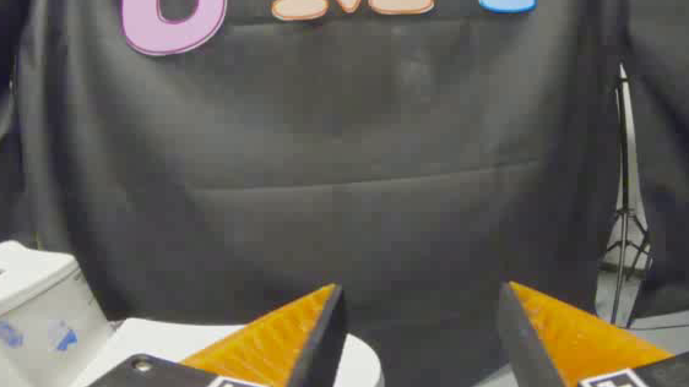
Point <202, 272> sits 29.6 in from the camera.
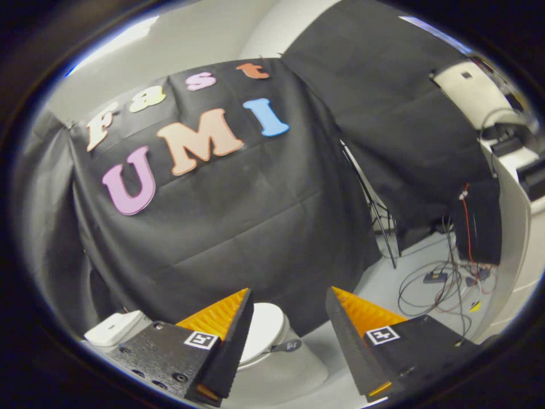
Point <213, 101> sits 33.5 in from the camera.
